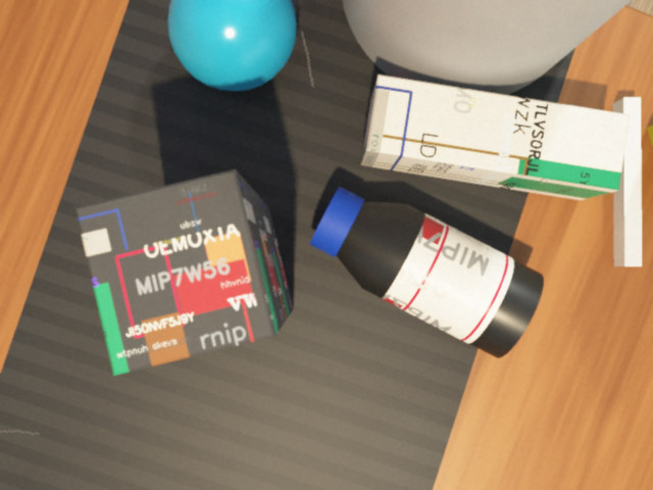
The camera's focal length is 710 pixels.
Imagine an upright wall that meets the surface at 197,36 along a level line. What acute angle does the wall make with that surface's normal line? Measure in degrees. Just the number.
37
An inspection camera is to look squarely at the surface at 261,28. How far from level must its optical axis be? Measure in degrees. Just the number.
53
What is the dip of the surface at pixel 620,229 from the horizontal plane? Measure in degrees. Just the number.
88
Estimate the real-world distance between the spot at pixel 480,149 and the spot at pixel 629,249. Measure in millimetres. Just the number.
96
